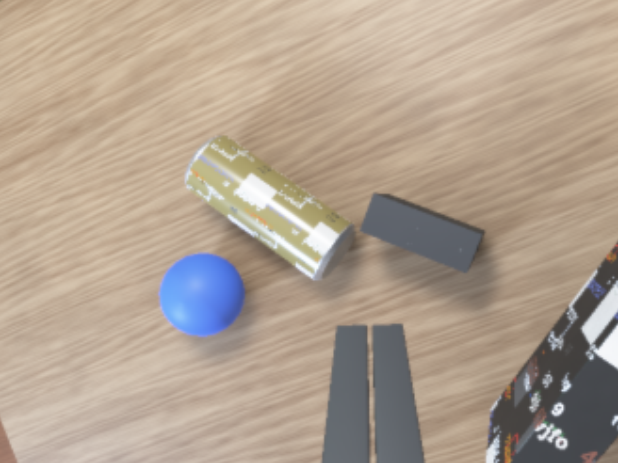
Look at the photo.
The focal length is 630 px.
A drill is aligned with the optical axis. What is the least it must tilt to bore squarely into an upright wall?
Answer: Roughly 72°
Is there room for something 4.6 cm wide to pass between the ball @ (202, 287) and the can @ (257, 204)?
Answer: Nope
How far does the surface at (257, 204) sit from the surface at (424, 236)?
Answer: Roughly 13.0 cm
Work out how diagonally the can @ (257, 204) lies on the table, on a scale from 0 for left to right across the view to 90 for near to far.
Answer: Roughly 33°
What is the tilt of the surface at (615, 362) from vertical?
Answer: Roughly 90°
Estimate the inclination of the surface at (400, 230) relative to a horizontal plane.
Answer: Roughly 0°
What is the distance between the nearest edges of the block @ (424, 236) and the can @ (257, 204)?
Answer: Roughly 1.3 cm
